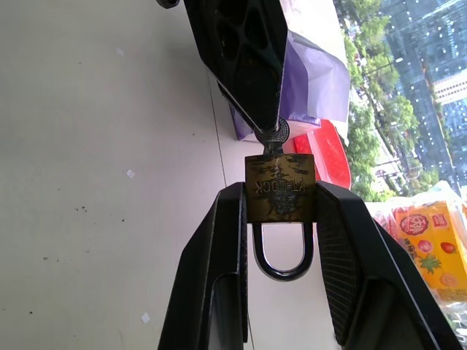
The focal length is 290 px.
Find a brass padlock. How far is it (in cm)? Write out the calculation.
Position in the image: (281, 180)
Endpoints: (246, 188), (314, 188)
Size in the image = 314 - 246 = 68 px
True size ≈ 2.2 cm
Distance = focal length × true size / size in the image = 290 × 2.2 / 68 = 9.4 cm
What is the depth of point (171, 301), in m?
0.058
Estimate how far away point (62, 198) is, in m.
0.154
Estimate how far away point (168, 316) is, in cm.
5.5
